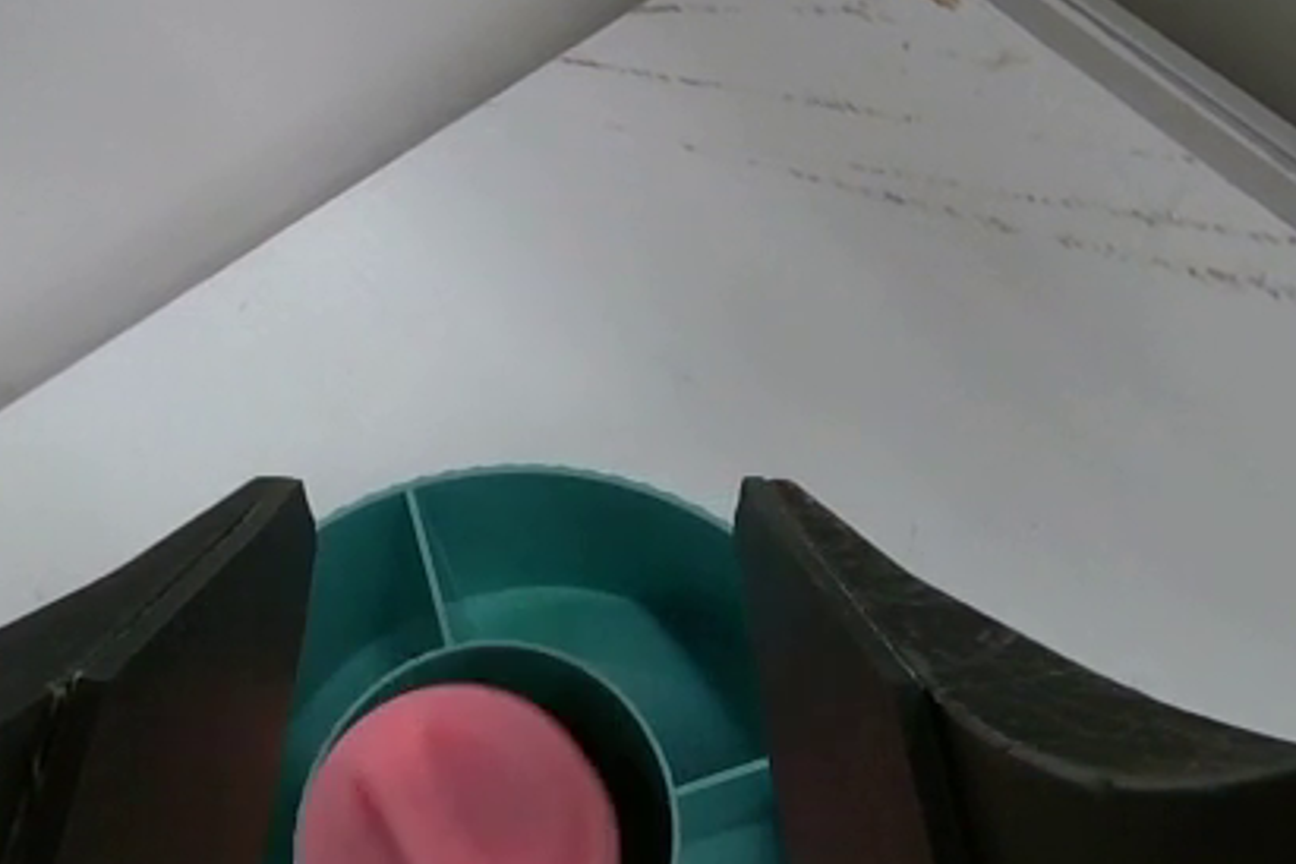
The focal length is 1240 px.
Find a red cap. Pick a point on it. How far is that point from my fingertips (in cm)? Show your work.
Where the fingertips would meet: pixel (518, 502), depth: about 14.9 cm
Red cap: pixel (455, 852), depth: about 16.0 cm
Forward = object depth - fingertip depth = 16.0 - 14.9 = 1.1 cm
Right of the fingertips: about -0.9 cm
Down from the fingertips: about 4.7 cm
Straight-line distance = sqrt(forward^2 + right^2 + down^2) = sqrt(1.1^2 + (-0.9)^2 + 4.7^2) = 4.9 cm
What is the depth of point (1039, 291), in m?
0.373
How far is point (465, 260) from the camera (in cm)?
39.4
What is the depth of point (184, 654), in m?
0.101
